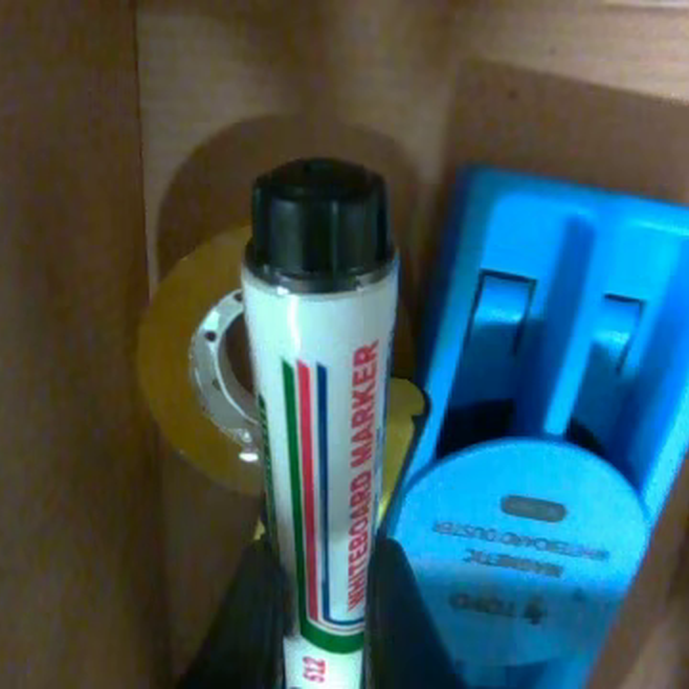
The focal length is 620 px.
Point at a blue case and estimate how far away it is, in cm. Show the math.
Location: (590, 274)
Endpoints: (429, 415), (680, 466)
Size in pixels = sqrt((680 - 429)^2 + (466 - 415)^2) = 256 px
True size ≈ 4.8 cm
Depth = focal length * true size / size in pixels = 620 * 4.8 / 256 = 11.6 cm
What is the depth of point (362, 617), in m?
0.086
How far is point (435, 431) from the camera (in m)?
0.118
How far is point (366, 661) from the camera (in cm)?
9.0
